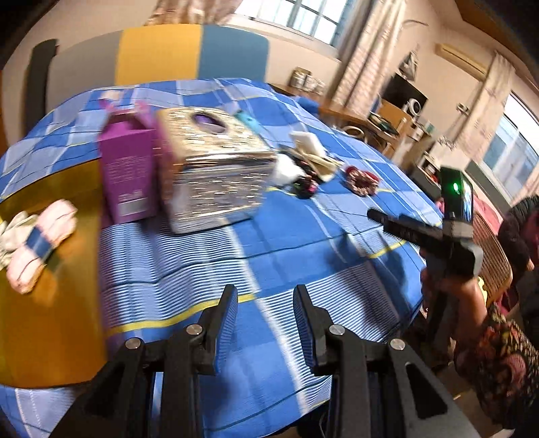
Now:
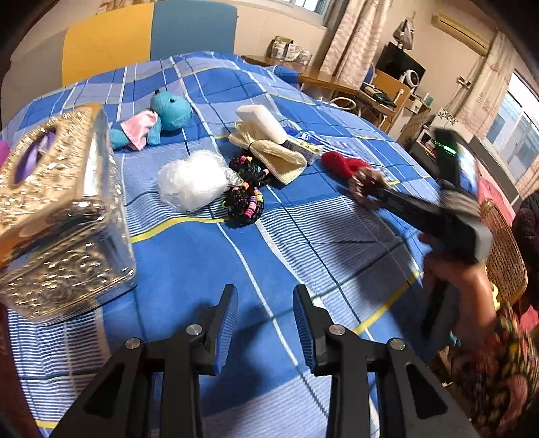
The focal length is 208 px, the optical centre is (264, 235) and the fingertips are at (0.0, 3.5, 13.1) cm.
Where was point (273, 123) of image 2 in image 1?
[318, 144]
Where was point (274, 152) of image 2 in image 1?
[319, 162]
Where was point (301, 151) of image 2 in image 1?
[333, 163]
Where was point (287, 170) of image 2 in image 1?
[325, 173]
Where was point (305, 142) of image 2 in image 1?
[332, 158]
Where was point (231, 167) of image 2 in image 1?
[299, 166]
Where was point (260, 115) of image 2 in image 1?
[312, 139]
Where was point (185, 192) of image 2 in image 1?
[277, 173]
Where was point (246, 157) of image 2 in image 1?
[303, 162]
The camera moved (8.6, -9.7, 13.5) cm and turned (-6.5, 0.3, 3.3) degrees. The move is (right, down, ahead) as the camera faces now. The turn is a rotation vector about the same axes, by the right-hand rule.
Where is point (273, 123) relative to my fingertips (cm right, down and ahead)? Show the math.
In image 1: (318, 144)
Lens distortion: too large to triangulate
Depth by eye ≈ 22.8 cm
Right of the camera ≈ 1.0 cm
Down from the camera ≈ -13.8 cm
Offset = (right, down, depth) - fingertips = (1.0, -13.8, 22.8) - (0.0, 3.5, 13.1) = (1.0, -17.3, 9.7) cm
If I closed now, would that point be between the fingertips? no
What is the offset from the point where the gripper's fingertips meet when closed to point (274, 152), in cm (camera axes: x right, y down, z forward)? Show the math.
In image 1: (319, 162)
Lens distortion: too large to triangulate
Depth by eye ≈ 23.3 cm
Right of the camera ≈ 1.2 cm
Down from the camera ≈ -9.9 cm
Offset = (right, down, depth) - fingertips = (1.2, -9.9, 23.3) - (0.0, 3.5, 13.1) = (1.2, -13.4, 10.2) cm
If I closed now, would that point be between the fingertips? no
